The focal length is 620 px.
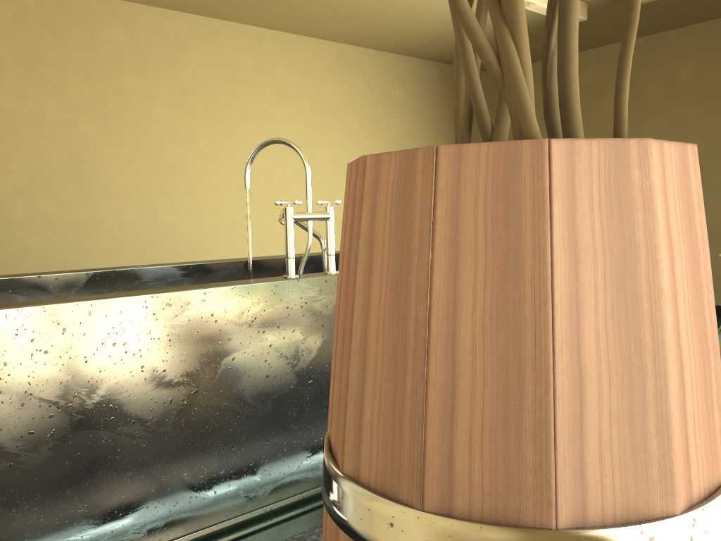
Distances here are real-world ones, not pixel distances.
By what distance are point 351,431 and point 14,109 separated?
4.93 metres

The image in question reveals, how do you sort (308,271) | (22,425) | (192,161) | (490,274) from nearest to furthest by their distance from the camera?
(490,274) < (22,425) < (308,271) < (192,161)

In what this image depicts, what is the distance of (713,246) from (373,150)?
3429mm

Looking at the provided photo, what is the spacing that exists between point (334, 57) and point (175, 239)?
2449 millimetres

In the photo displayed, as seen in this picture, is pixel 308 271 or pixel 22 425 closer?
pixel 22 425

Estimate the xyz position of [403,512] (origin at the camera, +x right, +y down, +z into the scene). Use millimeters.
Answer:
(19, 110, 273)

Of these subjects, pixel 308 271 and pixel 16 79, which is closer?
pixel 308 271

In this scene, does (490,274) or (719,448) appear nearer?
(490,274)

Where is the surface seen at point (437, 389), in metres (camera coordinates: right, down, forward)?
(0.03, 0.06, 0.27)

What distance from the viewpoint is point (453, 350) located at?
0.27 metres

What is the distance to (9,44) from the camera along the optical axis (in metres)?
4.39

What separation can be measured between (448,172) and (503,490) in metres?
0.13

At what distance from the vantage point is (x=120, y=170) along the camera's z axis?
16.1ft

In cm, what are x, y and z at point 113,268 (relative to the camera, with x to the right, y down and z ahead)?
(-103, 3, 260)

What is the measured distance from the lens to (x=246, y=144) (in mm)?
5614

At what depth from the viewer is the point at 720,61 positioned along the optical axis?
5757mm

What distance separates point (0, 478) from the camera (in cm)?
147

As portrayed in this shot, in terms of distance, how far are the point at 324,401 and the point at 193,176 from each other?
3683 millimetres

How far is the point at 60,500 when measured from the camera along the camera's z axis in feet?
5.10

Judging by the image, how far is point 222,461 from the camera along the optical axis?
6.03ft

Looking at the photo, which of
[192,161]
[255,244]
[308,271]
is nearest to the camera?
[308,271]

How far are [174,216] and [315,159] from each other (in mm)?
1553

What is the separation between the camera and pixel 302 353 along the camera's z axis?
6.58 feet
